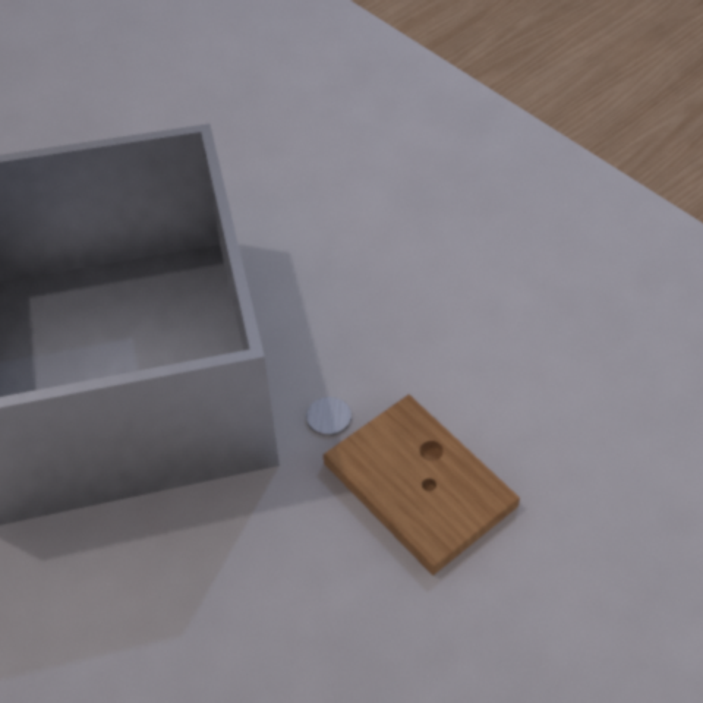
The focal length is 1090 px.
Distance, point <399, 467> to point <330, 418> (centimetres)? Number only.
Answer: 4.5
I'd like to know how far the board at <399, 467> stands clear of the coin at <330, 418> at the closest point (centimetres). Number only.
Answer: 0.8
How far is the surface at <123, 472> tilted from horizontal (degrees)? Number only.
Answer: 90
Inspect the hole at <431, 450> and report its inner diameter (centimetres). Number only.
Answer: 1.1
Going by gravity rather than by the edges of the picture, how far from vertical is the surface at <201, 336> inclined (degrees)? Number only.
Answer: 90
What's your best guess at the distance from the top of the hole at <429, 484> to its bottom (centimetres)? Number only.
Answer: 0.4
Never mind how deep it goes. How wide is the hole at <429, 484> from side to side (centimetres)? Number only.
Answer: 0.7
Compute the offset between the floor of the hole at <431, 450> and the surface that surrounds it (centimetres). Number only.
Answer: 0.5
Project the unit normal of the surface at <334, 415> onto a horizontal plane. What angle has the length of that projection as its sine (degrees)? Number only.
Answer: 0
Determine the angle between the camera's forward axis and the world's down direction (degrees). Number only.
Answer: 38
